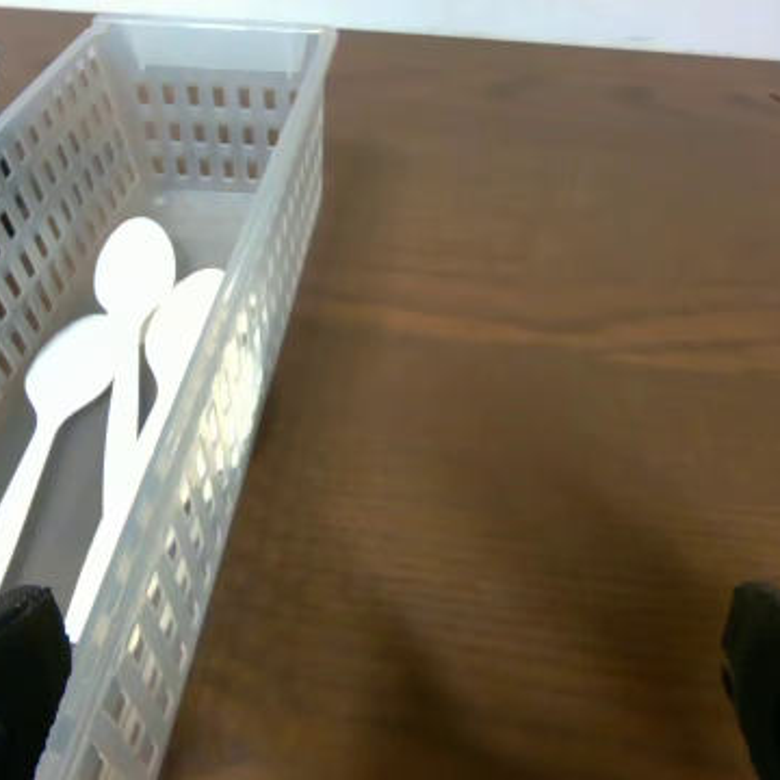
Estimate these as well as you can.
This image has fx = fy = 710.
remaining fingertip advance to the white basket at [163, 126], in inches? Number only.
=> 12.9
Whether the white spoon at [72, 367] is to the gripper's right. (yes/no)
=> no
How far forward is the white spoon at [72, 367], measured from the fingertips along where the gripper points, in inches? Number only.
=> 8.1
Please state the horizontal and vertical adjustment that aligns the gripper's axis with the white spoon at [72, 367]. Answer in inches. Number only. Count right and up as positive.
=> (-5.3, -1.9)
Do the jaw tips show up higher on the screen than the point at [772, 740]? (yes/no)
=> yes
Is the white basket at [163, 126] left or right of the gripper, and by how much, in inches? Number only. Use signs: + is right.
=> -4.7
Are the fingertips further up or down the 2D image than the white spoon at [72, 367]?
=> down
